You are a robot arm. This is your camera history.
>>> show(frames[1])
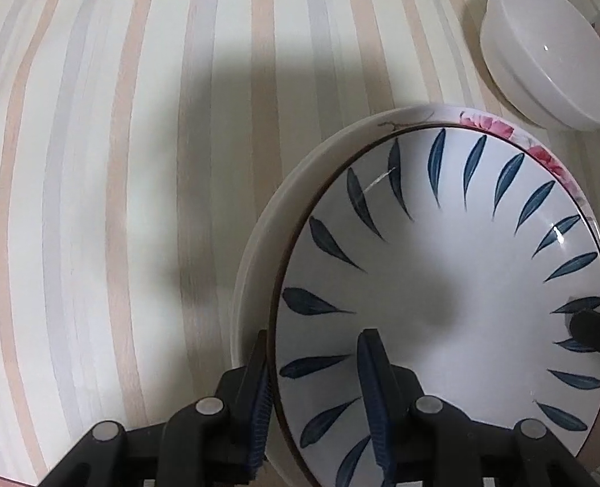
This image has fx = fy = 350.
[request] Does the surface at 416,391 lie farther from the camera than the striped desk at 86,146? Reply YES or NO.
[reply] NO
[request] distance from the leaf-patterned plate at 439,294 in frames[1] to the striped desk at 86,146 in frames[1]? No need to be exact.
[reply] about 20 centimetres
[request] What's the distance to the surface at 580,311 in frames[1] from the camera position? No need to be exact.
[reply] about 15 centimetres
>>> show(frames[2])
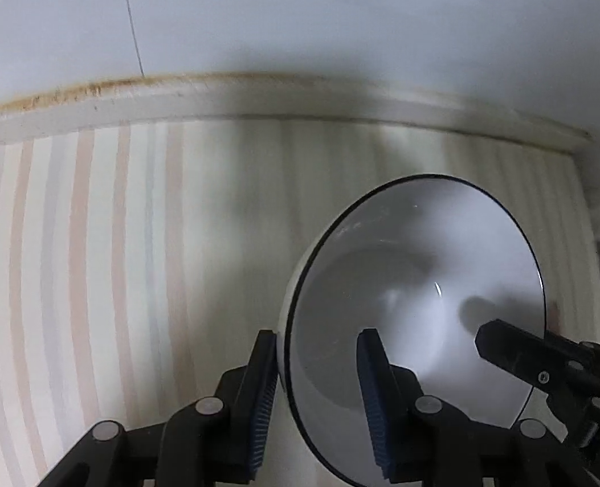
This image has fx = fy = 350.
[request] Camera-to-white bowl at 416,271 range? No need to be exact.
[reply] about 17 centimetres
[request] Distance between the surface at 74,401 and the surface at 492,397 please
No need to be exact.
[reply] about 27 centimetres
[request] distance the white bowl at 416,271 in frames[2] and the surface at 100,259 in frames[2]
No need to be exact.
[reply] about 21 centimetres
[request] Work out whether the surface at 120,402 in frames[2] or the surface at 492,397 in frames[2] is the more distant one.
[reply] the surface at 120,402 in frames[2]
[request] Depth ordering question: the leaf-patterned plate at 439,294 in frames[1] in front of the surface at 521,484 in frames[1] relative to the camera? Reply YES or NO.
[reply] NO
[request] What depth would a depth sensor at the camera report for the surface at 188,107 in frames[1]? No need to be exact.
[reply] about 17 centimetres
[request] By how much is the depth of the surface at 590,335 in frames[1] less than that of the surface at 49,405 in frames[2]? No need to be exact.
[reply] 6 centimetres
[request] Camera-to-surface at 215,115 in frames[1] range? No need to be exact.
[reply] about 17 centimetres
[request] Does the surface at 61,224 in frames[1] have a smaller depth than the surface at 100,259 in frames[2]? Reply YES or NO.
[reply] YES
